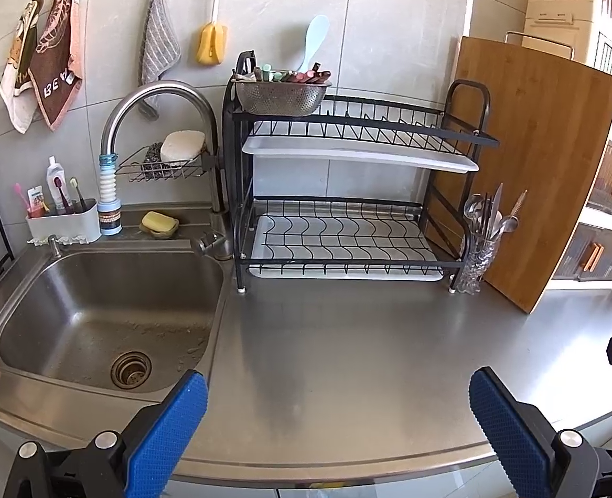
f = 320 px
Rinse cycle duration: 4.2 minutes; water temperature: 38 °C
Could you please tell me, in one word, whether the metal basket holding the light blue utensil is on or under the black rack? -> On
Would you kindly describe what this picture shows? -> A kitchen counter with a metal sink on the left, a mostly empty two-tier black rack in the middle, a wooden board on the right, and two blue-padded gripper fingers at the bottom.
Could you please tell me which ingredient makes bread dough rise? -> Yeast
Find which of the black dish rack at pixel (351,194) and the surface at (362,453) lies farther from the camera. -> black dish rack at pixel (351,194)
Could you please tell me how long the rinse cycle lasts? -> 4.2 minutes
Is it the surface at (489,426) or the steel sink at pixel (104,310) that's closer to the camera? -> surface at (489,426)
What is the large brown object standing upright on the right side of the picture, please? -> A wooden board
